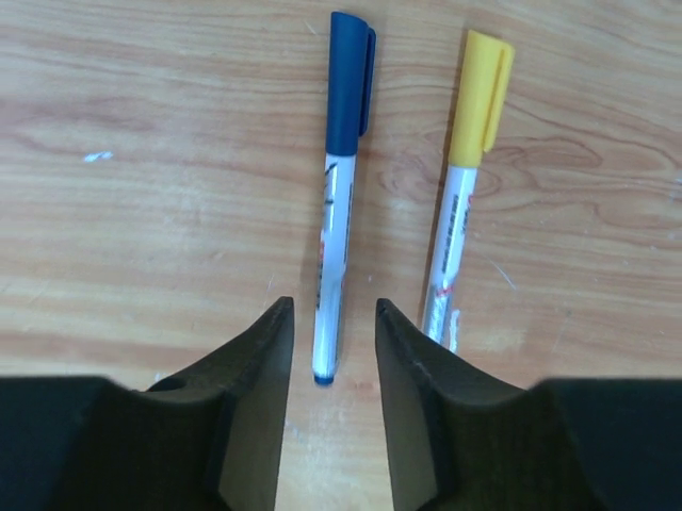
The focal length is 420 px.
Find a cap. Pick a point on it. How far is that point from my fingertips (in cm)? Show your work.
Where the fingertips would meet: pixel (320, 307), depth ≈ 14.9 cm
Cap: pixel (488, 55), depth ≈ 12.6 cm
Ahead = object depth - fingertip depth = 12.6 - 14.9 = -2.3 cm
Right of the fingertips ≈ 5.3 cm
Down from the fingertips ≈ -8.0 cm
Straight-line distance = sqrt(ahead^2 + right^2 + down^2) = sqrt((-2.3)^2 + 5.3^2 + (-8.0)^2) = 9.9 cm
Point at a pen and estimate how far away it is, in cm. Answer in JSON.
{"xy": [352, 39], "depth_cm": 12.2}
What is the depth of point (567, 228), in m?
0.163
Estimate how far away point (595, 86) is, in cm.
14.1
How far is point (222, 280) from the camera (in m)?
0.165
